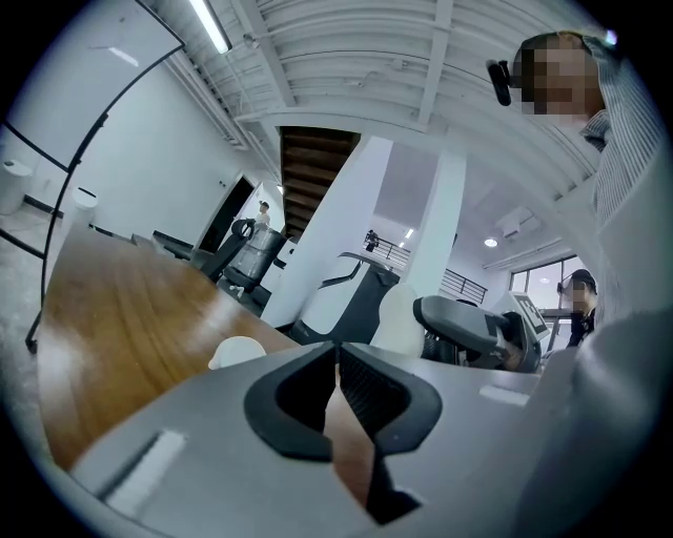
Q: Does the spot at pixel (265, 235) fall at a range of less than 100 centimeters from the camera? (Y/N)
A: N
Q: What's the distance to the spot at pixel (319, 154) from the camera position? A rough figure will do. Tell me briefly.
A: Around 210 centimeters.
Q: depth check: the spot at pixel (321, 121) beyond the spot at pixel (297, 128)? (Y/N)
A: N
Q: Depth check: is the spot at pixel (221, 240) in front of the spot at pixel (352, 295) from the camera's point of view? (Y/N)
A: N
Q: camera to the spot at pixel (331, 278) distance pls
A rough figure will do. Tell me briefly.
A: Close to 149 centimeters.
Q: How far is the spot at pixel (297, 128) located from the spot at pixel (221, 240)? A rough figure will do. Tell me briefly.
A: My estimate is 294 centimeters.
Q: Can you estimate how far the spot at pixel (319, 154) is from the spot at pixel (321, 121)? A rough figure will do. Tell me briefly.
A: The distance is about 58 centimeters.
